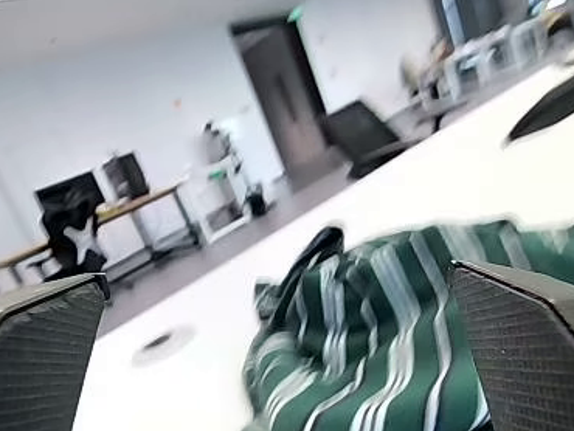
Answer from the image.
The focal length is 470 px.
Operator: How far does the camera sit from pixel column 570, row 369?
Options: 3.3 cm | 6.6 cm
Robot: 6.6 cm
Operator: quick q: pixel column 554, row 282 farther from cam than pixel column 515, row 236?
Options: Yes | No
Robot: No
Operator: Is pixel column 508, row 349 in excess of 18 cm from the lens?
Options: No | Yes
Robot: No
